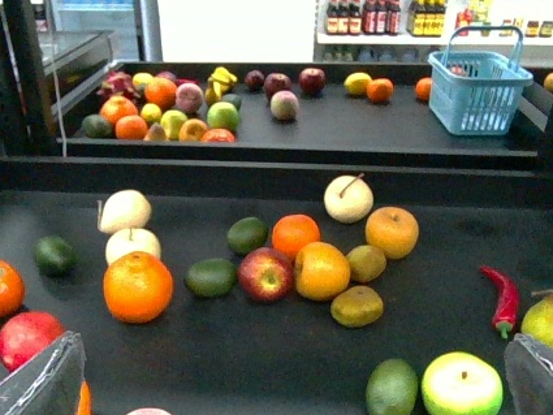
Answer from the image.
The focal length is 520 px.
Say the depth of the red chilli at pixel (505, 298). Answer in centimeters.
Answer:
77.0 cm
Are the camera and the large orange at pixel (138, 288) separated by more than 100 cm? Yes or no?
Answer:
no
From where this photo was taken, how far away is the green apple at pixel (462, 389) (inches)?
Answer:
22.2 in
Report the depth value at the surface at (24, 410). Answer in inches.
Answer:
2.9 in
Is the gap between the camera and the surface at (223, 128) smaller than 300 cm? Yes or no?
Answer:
yes
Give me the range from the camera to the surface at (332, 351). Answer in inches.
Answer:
26.7 in
